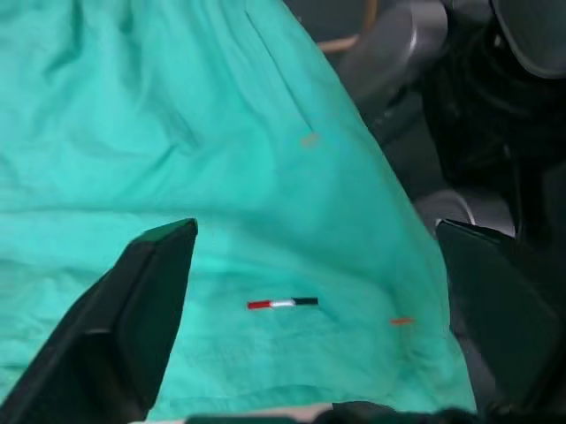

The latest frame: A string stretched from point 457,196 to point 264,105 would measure 0.215 metres.
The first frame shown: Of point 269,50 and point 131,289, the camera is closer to point 131,289.
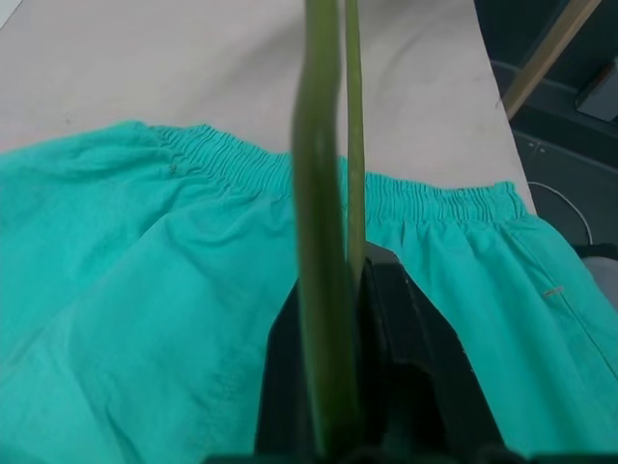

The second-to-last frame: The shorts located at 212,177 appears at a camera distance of 0.215 metres.
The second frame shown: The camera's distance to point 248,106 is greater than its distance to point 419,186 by 0.045 metres.
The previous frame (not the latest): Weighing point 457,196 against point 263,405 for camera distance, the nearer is point 263,405.
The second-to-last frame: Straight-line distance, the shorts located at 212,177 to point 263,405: 0.131 metres.
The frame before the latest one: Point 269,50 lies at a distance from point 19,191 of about 0.187 metres.
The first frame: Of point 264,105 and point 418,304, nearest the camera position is point 418,304.
